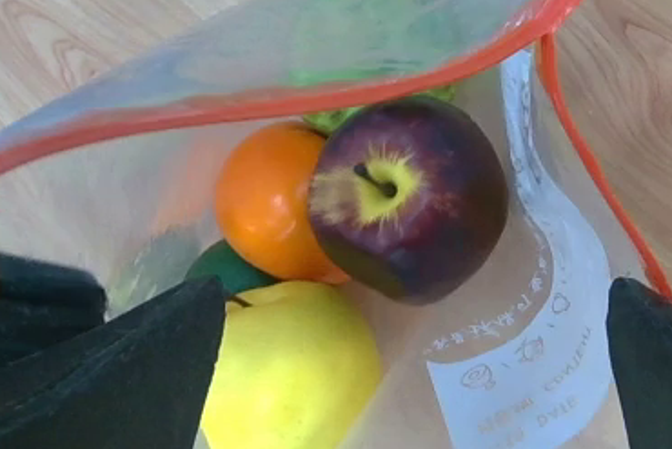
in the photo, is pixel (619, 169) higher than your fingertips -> Yes.
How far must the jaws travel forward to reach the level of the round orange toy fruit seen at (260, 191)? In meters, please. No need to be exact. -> 0.10 meters.
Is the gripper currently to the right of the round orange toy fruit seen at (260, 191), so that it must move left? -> yes
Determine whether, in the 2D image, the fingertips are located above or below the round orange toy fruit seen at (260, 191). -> The fingertips appear below the round orange toy fruit seen at (260, 191) in the 2D image.
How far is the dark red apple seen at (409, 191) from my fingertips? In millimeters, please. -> Something like 88 millimeters.
